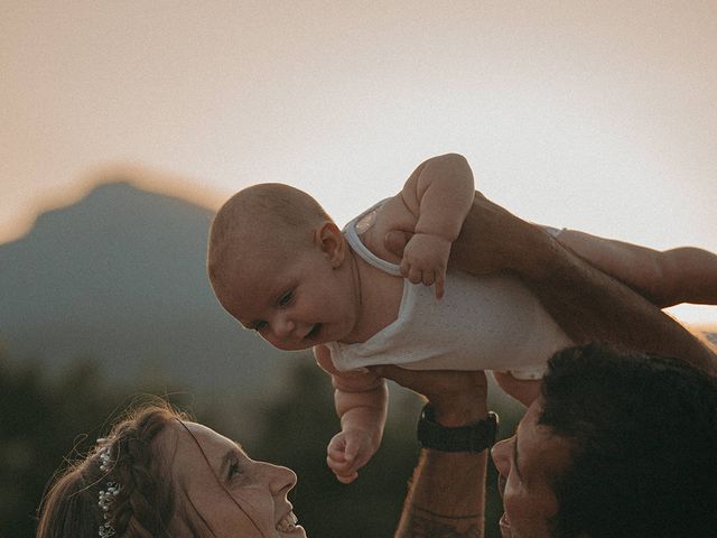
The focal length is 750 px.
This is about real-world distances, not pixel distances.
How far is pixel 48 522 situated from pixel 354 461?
1.19 metres

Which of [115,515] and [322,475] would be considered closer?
[115,515]

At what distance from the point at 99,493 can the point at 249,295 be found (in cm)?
92

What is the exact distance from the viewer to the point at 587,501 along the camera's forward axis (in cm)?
194

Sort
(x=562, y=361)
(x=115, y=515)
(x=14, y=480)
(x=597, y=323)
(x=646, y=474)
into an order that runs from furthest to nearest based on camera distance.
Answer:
(x=14, y=480), (x=597, y=323), (x=115, y=515), (x=562, y=361), (x=646, y=474)

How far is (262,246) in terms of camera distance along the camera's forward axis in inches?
109

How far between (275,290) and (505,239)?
962 mm

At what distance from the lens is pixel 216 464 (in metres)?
2.81

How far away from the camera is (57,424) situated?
393 inches

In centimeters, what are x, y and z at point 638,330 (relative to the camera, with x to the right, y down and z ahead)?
(124, 27, 333)

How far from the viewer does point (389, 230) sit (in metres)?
2.91

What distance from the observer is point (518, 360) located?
124 inches

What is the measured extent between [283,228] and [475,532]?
163 cm

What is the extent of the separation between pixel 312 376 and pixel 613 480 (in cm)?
947

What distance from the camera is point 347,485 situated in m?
11.0

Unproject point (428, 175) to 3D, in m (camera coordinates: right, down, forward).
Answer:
(0.26, -0.35, 2.85)

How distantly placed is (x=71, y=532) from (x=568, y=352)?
1890 mm

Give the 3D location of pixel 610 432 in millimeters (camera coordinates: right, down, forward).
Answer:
(644, 417, 1926)

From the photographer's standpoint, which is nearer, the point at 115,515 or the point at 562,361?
the point at 562,361

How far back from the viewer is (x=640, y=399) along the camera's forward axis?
194 cm

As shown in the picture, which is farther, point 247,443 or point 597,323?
point 247,443

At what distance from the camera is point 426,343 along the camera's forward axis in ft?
9.70

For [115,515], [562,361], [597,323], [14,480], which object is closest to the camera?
[562,361]
